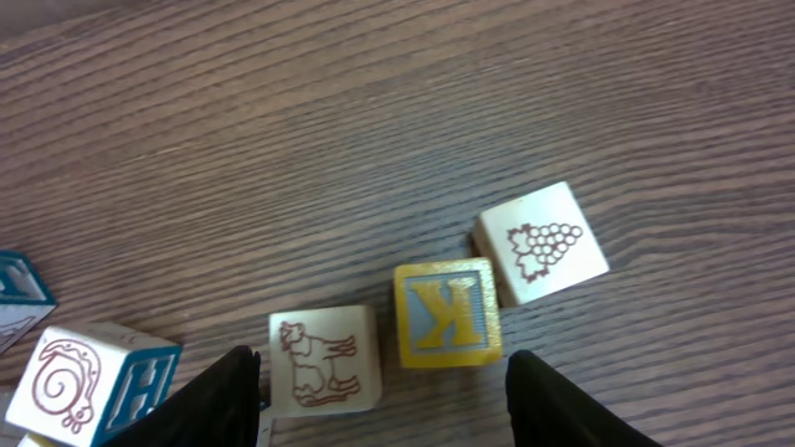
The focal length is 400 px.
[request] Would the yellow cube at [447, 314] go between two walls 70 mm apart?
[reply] Yep
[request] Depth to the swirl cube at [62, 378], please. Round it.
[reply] 12 cm
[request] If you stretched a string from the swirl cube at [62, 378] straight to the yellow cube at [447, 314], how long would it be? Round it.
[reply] 12 cm
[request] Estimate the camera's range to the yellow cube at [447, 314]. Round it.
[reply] 12 cm
